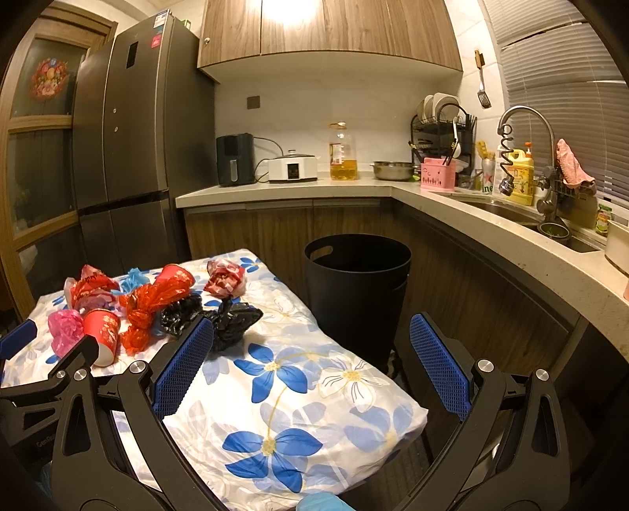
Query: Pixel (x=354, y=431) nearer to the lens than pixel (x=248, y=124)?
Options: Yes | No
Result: Yes
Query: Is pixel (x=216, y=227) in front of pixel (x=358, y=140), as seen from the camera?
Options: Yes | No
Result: Yes
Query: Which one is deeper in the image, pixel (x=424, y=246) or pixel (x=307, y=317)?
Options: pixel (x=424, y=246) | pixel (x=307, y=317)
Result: pixel (x=424, y=246)
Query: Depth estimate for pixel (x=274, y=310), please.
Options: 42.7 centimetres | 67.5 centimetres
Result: 42.7 centimetres
